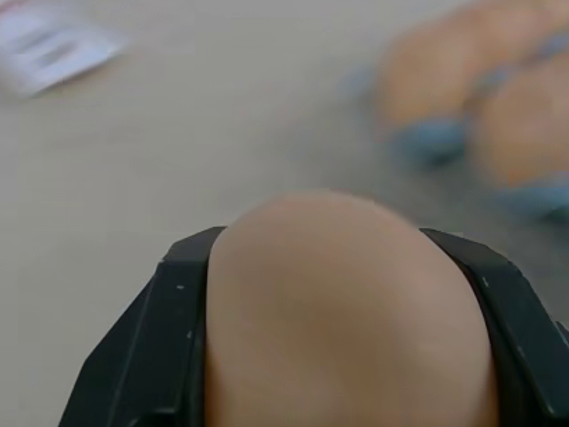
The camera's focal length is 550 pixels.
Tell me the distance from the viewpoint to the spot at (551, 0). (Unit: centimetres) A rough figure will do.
Approx. 24 cm.
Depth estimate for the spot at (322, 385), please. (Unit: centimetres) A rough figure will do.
Approx. 6 cm.
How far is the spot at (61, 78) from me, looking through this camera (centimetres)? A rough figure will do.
Approx. 27 cm.
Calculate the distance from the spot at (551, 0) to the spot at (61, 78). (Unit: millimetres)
Approx. 234 mm.
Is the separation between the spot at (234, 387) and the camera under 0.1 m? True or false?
True.
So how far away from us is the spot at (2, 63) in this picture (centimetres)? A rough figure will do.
Approx. 27 cm.
